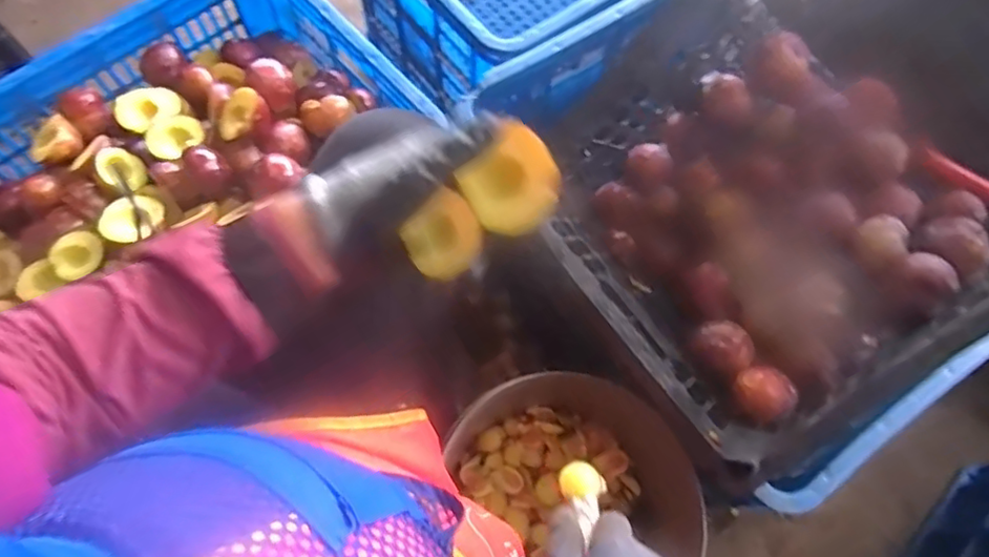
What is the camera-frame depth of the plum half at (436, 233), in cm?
40.0
